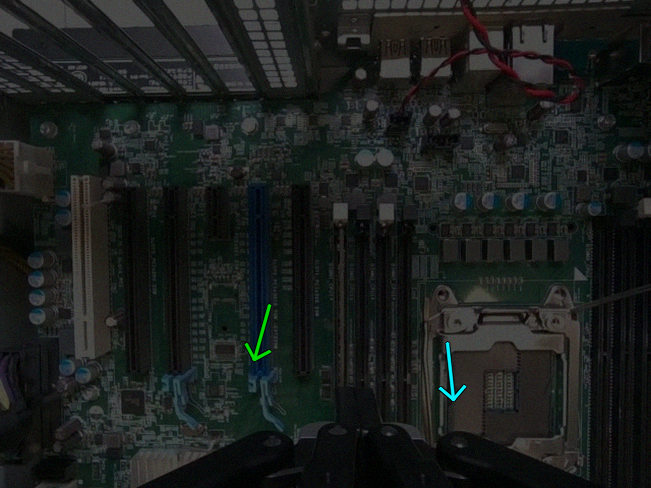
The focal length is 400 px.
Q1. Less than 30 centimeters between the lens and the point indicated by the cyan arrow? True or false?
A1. True.

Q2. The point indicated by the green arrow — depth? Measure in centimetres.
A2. 19.2

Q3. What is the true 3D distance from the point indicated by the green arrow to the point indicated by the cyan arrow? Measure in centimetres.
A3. 9.8

